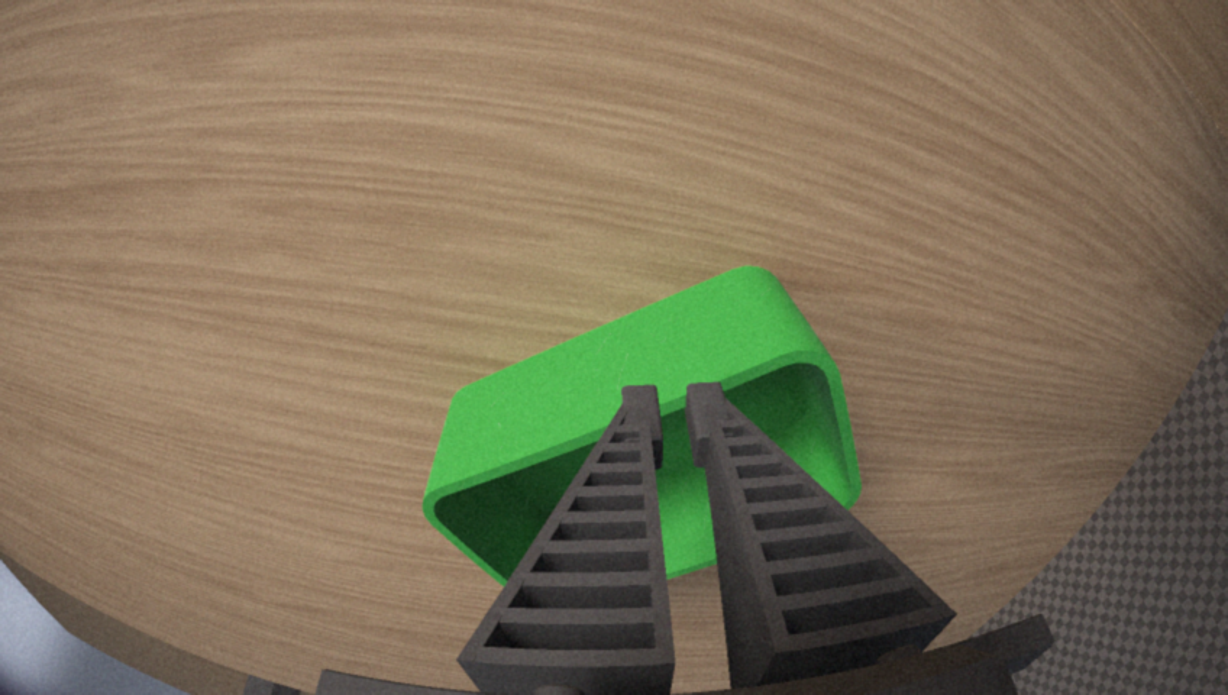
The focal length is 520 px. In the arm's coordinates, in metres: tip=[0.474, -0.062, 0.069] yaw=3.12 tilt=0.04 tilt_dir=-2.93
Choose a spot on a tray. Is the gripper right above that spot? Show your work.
Tray: at (584, 396)
Going straight down, the gripper lands at: (642, 272)
Gap right in the image ≈ -0.020 m
Gap up in the image ≈ -0.021 m
Image right, in the arm's axes = (cos(yaw), sin(yaw)) = (cos(3.12), sin(3.12)) = (-1.000, 0.022)
Image up, in the arm's axes = (-sin(yaw), cos(yaw)) = (-0.022, -1.000)
Move = gap right × image right + gap up × image up = -0.020 × (-1.000, 0.022) + (-0.021) × (-0.022, -1.000) = (0.020, 0.021) m
New position = tip + move = (0.474, -0.062) + (0.020, 0.021) = (0.494, -0.041) m
Distance to move = √(0.020² + 0.021²) = 0.029 m
Lined up (within 0.02 m)? 0.029 ≥ 0.02, so no
